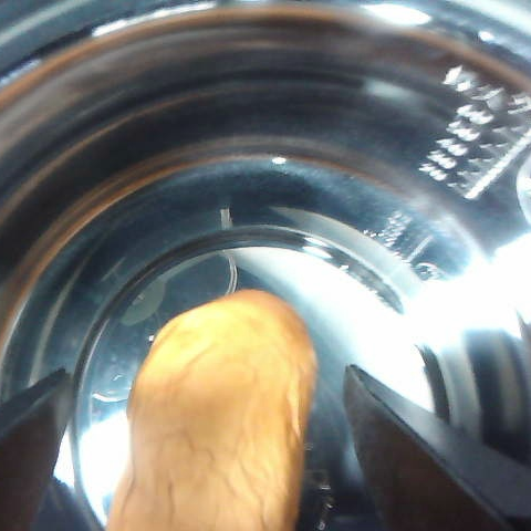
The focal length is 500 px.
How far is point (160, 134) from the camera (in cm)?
16.9
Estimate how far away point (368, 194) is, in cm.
17.4
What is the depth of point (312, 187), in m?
0.18
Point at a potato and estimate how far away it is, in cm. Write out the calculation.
Location: (218, 408)
Opposite edges: (129, 403), (306, 427)
Size in the image = √((306 - 129)² + (427 - 403)²) = 179 px
Actual size ≈ 4.3 cm
Depth = focal length × actual size / size in the image = 500 × 4.3 / 179 = 12.0 cm
